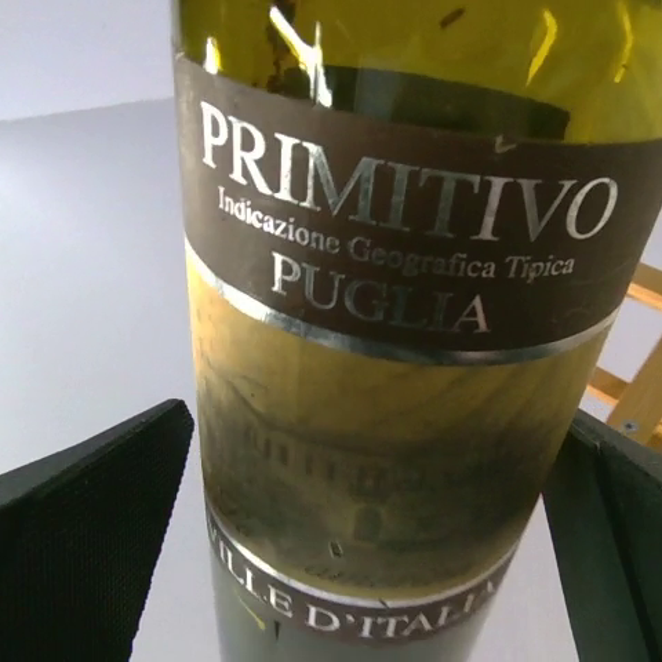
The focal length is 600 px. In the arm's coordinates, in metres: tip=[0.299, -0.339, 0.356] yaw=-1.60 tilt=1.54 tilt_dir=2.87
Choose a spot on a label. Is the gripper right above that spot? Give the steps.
Label: pixel (421, 244)
Spot straight below the gripper: right of the picture
Error right in the picture ≈ -0.071 m
Error up in the picture ≈ 0.051 m
Picture right, in the arm's axes = (cos(yaw), sin(yaw)) = (cos(-1.60), sin(-1.60)) = (-0.029, -1.000)
Picture up, in the arm's axes = (-sin(yaw), cos(yaw)) = (1.000, -0.029)
Move = error right × picture right + error up × picture up = -0.071 × (-0.029, -1.000) + 0.051 × (1.000, -0.029) = (0.053, 0.070) m
New position = tip + move = (0.299, -0.339) + (0.053, 0.070) = (0.352, -0.269) m
Length of the move = √(0.053² + 0.070²) = 0.088 m
Lined up (within 0.02 m)? 0.088 ≥ 0.02, so no
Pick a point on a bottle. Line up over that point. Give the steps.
Bottle: pixel (433, 144)
Spot straight below the gripper: right of the picture
Error right in the picture ≈ -0.082 m
Error up in the picture ≈ 0.051 m
Picture right, in the arm's axes = (cos(yaw), sin(yaw)) = (cos(-1.60), sin(-1.60)) = (-0.029, -1.000)
Picture up, in the arm's axes = (-sin(yaw), cos(yaw)) = (1.000, -0.029)
Move = error right × picture right + error up × picture up = -0.082 × (-0.029, -1.000) + 0.051 × (1.000, -0.029) = (0.053, 0.081) m
New position = tip + move = (0.299, -0.339) + (0.053, 0.081) = (0.352, -0.258) m
Length of the move = √(0.053² + 0.081²) = 0.097 m
Lined up already (within 0.02 m)? 0.097 ≥ 0.02, so no
